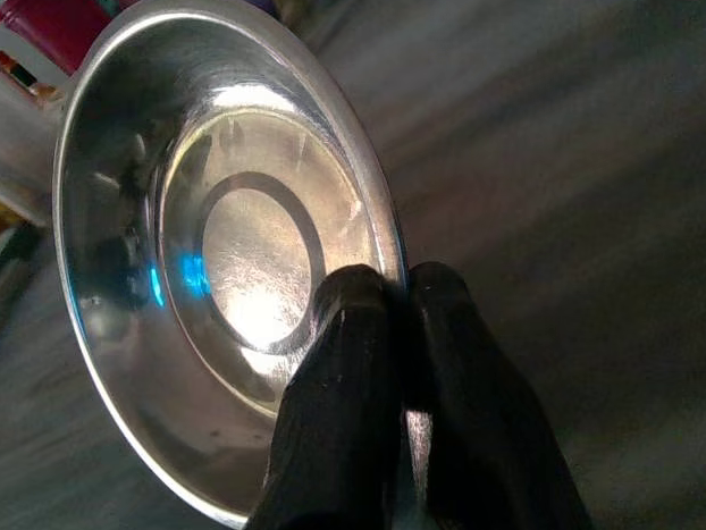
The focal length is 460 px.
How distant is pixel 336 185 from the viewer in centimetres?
12.5

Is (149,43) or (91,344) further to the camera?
(91,344)

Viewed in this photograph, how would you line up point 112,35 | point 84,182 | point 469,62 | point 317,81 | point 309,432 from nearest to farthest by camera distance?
1. point 309,432
2. point 317,81
3. point 112,35
4. point 84,182
5. point 469,62

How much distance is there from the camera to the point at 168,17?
0.345 ft

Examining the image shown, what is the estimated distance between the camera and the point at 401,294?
8.6 cm

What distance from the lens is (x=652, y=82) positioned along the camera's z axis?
0.137 meters

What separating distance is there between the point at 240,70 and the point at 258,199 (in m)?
0.038

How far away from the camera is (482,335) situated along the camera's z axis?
0.070 m

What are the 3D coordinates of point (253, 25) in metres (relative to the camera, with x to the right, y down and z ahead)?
(-0.020, -0.049, 0.093)

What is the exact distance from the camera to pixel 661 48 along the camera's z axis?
143 millimetres

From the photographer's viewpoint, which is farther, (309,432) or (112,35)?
(112,35)

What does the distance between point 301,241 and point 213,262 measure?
0.043 meters

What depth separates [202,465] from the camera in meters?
0.145

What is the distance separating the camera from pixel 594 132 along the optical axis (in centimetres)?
14.0

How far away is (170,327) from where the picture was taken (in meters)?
0.176

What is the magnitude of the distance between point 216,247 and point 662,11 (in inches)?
6.73

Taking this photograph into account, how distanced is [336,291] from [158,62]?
8.9 centimetres

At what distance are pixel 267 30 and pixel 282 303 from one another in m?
0.081

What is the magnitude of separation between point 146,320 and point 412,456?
129 millimetres

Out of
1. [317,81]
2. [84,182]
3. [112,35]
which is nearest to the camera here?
[317,81]

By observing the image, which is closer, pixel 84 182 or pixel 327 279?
pixel 327 279

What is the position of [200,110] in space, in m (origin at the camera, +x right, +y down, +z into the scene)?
(-0.047, -0.048, 0.142)

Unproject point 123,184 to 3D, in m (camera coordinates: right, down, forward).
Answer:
(-0.081, -0.029, 0.163)
